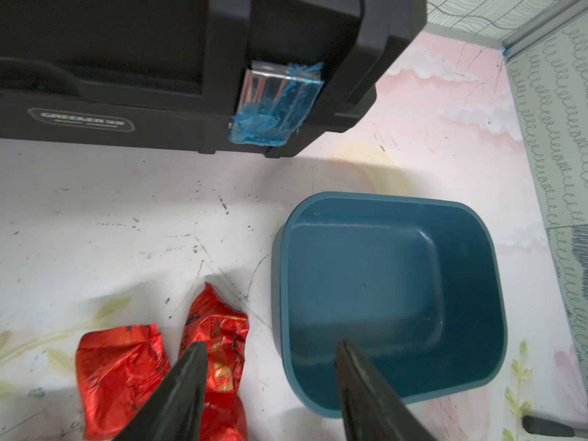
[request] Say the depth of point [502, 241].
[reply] Its depth is about 403 mm.
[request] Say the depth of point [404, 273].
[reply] Its depth is about 318 mm.
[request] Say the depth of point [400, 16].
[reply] Its depth is about 124 mm.
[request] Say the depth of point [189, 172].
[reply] Its depth is about 237 mm.
